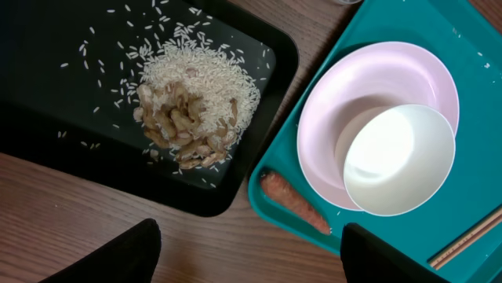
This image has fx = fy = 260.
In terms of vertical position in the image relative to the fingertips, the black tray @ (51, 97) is further up.
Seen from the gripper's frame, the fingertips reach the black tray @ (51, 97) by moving 185 millimetres to the left, 7 millimetres up and 157 millimetres forward.
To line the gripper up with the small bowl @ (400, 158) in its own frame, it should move 174 millimetres to the right and 74 millimetres down.
